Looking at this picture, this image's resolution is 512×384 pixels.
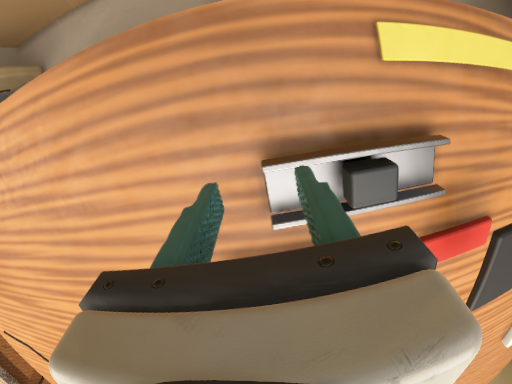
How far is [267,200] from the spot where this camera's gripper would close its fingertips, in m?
0.14

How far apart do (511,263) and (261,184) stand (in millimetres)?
377

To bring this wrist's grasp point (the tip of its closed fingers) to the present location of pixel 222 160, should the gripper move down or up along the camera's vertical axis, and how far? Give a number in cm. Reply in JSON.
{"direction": "up", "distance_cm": 3.6}

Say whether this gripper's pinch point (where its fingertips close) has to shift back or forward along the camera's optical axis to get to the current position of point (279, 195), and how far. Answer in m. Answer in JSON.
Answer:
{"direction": "forward", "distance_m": 0.124}

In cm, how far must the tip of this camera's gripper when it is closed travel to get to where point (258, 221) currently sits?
15.7

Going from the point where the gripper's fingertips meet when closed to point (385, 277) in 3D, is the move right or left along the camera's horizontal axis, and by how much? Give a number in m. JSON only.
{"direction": "right", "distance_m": 0.031}

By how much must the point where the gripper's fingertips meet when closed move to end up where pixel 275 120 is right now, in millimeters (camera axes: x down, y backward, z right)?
(-81, -100, 21)

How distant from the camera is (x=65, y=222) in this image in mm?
339

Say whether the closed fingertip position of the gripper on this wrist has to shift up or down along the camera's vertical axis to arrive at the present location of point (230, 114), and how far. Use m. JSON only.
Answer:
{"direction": "up", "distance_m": 0.087}

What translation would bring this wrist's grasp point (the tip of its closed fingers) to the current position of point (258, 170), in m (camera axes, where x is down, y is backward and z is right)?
(-0.024, -0.124, 0.001)

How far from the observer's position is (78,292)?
15.91 inches

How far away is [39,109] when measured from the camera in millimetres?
266

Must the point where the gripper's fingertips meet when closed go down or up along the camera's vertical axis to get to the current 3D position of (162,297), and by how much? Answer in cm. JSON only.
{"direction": "down", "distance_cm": 3.2}

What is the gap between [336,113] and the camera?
28.2 centimetres

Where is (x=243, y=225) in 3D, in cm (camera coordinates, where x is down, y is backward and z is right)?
(4.5, -33.9, -1.7)

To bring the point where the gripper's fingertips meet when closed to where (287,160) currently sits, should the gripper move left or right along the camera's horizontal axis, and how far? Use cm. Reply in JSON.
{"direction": "right", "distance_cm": 3.1}

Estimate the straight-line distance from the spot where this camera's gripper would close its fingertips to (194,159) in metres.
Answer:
0.14

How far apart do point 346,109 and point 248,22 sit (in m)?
0.15

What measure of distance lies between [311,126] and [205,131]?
12.5 centimetres

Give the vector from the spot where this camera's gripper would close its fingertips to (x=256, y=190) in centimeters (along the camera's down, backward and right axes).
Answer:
(0.0, -13.4, -0.1)
